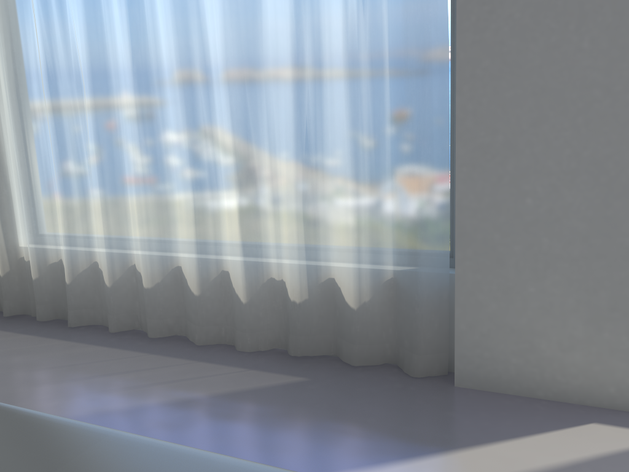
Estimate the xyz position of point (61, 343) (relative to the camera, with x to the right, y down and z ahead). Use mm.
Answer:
(-1532, 650, 3301)

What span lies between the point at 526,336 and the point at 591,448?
1.66 feet

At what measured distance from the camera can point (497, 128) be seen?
2.25m

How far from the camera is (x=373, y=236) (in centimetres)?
264

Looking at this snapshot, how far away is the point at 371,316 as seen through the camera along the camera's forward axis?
2.71 meters

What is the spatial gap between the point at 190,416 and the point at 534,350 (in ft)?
4.96

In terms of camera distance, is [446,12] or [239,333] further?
[239,333]

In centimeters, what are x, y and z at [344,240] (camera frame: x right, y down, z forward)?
(15, 2, 268)

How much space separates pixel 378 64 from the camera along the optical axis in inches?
98.3

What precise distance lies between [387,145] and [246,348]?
4.43 ft

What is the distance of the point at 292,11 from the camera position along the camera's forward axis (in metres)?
2.56

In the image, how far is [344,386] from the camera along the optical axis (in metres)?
2.58

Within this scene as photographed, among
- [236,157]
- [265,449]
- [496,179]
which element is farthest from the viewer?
[236,157]

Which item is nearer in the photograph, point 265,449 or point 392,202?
point 265,449

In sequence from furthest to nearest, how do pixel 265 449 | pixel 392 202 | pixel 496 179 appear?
pixel 392 202
pixel 496 179
pixel 265 449

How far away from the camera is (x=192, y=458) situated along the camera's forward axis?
464 mm

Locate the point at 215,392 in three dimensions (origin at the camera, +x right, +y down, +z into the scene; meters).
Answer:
(-0.47, 0.74, 2.57)

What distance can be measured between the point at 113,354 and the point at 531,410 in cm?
220

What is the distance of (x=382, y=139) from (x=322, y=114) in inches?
13.0

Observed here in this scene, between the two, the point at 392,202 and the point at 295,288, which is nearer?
the point at 392,202

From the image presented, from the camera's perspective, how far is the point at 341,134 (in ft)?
8.51

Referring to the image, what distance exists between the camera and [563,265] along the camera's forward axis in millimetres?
2243

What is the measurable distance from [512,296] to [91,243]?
2.52m
